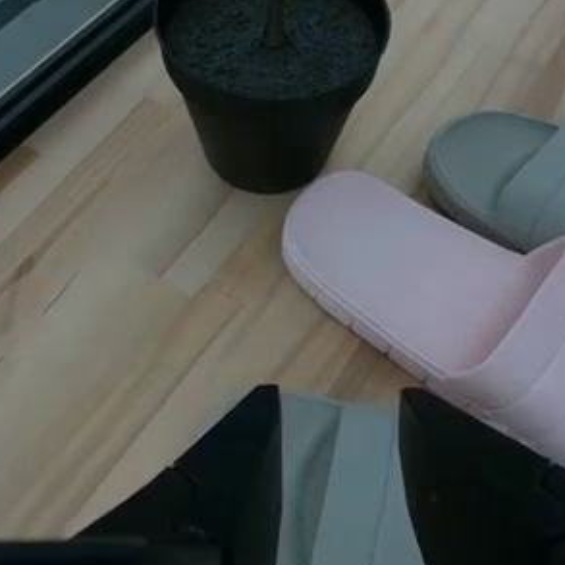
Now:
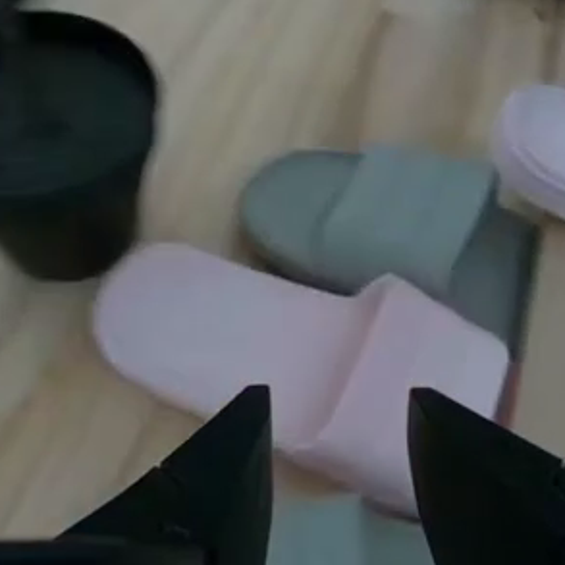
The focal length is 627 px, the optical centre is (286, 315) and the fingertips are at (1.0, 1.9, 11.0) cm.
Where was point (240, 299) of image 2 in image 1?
[414, 236]
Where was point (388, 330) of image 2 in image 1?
[559, 289]
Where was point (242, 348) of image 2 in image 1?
[408, 278]
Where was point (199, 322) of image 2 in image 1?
[376, 248]
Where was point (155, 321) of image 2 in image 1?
[338, 238]
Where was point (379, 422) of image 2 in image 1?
[535, 370]
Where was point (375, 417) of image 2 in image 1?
[531, 364]
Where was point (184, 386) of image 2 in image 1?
[349, 301]
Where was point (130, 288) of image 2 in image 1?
[319, 207]
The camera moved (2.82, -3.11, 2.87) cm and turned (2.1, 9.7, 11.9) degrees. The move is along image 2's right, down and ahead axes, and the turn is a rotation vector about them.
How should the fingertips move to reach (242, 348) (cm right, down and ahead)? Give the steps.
In image 1: (408, 278)
Lens distortion: small
Without the rotation = (408, 278) rotated by (-2.1, -9.7, -11.9) degrees = (293, 288)
Parallax in y = 288 − 348 = -60 px
Pixels from centre = 288 − 315 = -27 px
Depth = (focal length × move down − pixels from centre × move ahead) / parallax = (627 × (-3.11) − (-27) × 2.87) / (-60) = (-1949.97 − (-77.49)) / (-60) = -1872.48 / (-60) = 31.2 cm
Right of the camera = (x − centre x) × depth / focal length = (242 − 286) × 31.2 / 627 = -2.2 cm
Down from the camera = (y − centre y) × depth / focal length = (348 − 315) × 31.2 / 627 = 1.6 cm
From the fingertips = (right, down, depth) − fingertips = (-2.2, 1.6, 31.2) − (1.0, 1.9, 11.0) = (-3.2, -0.3, 20.2) cm
Between the fingers? no
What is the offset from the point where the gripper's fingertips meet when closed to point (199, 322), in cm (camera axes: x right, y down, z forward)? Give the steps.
In image 1: (376, 248)
Lens distortion: small
Without the rotation = (376, 248) rotated by (-2.1, -9.7, -11.9) degrees = (257, 266)
Parallax in x = 257 − 199 = 58 px
Pixels from centre = 257 − 286 = -29 px
Depth = (focal length × move right − pixels from centre × move ahead) / parallax = (627 × 2.82 − (-29) × 2.87) / 58 = (1768.14 − (-83.23)) / 58 = 1851.37 / 58 = 31.9 cm
Right of the camera = (x − centre x) × depth / focal length = (199 − 286) × 31.9 / 627 = -4.4 cm
Down from the camera = (y − centre y) × depth / focal length = (322 − 315) × 31.9 / 627 = 0.4 cm
From the fingertips = (right, down, depth) − fingertips = (-4.4, 0.4, 31.9) − (1.0, 1.9, 11.0) = (-5.4, -1.5, 20.9) cm
Between the fingers? no
